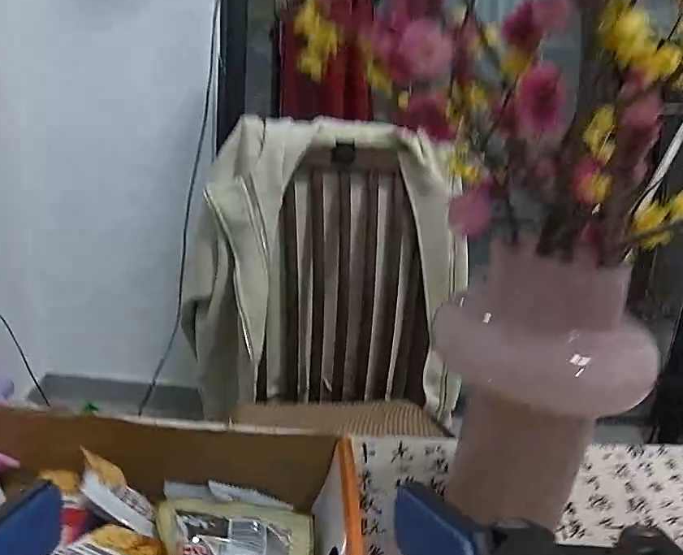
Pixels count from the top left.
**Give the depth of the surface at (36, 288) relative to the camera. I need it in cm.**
160.6 cm

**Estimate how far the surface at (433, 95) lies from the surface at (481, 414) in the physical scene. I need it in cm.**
18.4 cm

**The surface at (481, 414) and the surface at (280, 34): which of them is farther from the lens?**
the surface at (280, 34)

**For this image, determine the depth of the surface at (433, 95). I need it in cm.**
29.1 cm

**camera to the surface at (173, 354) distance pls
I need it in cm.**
173.6 cm

